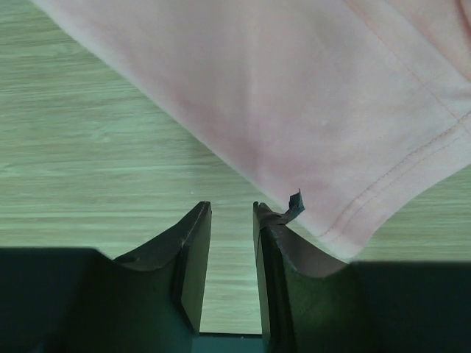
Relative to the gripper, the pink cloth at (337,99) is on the right.
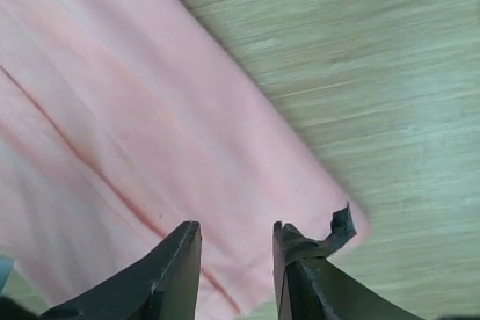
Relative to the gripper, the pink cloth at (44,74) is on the left.
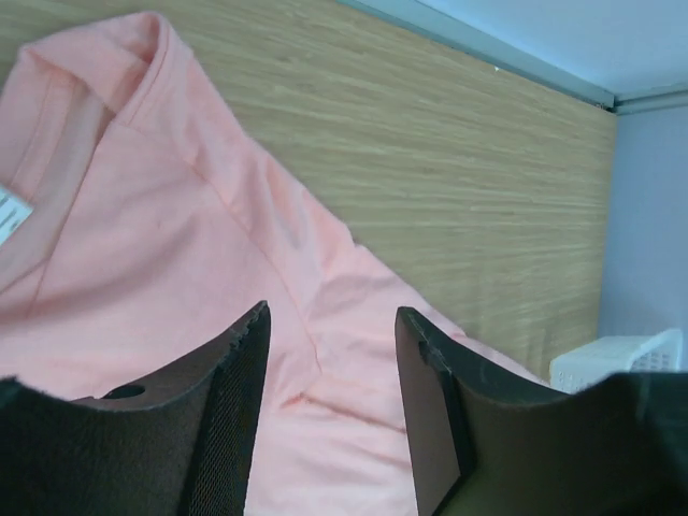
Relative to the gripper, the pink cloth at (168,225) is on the left.
